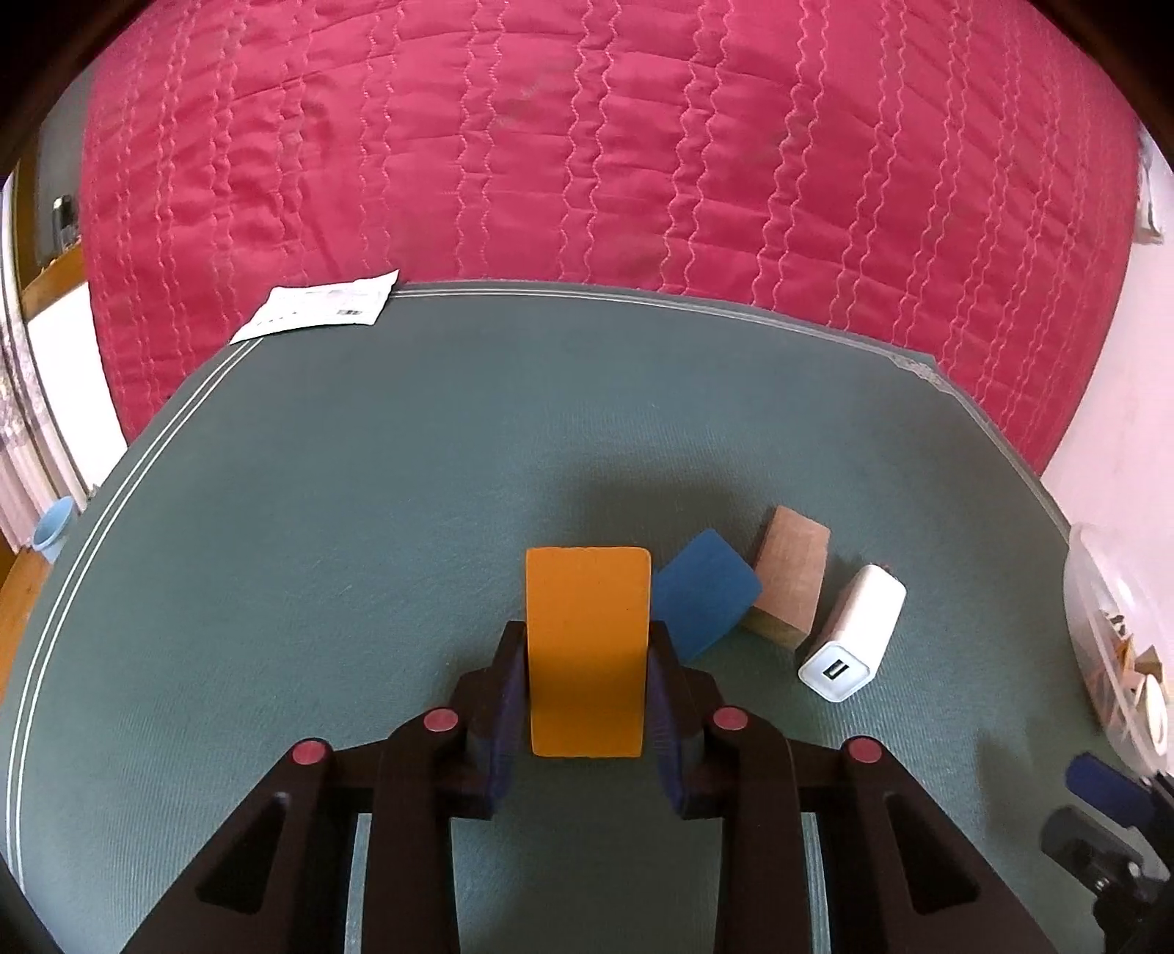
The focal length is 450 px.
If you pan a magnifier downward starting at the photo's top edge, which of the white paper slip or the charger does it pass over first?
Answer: The white paper slip
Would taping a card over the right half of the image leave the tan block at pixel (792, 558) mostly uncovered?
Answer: No
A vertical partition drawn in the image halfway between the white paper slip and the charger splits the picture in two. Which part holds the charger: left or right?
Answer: Right
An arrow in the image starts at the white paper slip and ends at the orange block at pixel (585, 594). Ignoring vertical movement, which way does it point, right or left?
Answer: Right
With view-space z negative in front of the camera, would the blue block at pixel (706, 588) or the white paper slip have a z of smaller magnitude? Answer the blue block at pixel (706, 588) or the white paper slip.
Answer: The blue block
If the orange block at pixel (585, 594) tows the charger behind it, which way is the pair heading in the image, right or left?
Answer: Left
